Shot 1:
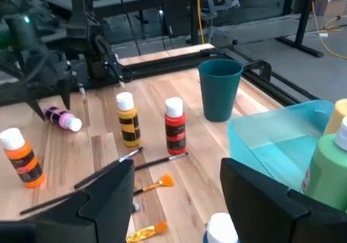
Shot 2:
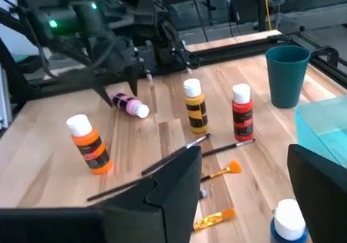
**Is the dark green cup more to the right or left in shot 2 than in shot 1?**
right

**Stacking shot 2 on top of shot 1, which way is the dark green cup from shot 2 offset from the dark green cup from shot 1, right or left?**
right

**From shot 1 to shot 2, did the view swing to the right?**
no

